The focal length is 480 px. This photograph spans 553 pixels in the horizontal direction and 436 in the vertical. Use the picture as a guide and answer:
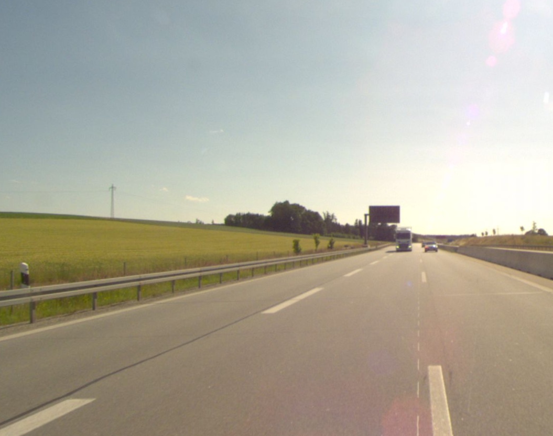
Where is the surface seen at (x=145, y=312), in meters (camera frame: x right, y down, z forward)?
(-3.15, 2.50, 14.01)

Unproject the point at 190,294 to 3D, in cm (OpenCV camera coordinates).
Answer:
(-275, 275, 1856)

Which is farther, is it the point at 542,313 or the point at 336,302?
the point at 336,302

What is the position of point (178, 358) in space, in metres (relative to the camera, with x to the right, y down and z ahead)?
(-1.35, 2.15, 7.91)

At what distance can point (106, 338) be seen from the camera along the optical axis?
10220 mm

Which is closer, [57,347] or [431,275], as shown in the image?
[57,347]

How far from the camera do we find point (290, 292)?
17169 mm

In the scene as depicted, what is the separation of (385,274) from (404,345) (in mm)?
16037

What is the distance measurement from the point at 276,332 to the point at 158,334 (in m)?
2.37

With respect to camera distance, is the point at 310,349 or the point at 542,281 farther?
the point at 542,281

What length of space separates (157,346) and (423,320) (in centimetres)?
491

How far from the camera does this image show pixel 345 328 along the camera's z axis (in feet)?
30.1

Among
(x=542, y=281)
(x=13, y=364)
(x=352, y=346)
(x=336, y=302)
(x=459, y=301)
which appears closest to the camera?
(x=352, y=346)

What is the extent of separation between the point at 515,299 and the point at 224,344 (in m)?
7.49

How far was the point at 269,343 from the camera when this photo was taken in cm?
847

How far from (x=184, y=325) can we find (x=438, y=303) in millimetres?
5976

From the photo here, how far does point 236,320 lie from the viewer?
1139 cm

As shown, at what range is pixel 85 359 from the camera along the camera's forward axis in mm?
8451

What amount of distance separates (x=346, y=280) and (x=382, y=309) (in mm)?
9401

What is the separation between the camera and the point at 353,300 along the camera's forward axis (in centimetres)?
1364

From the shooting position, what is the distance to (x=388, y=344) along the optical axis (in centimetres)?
747

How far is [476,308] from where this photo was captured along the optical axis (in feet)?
33.7

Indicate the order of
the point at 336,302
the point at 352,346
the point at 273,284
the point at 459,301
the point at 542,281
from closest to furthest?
the point at 352,346, the point at 459,301, the point at 336,302, the point at 542,281, the point at 273,284
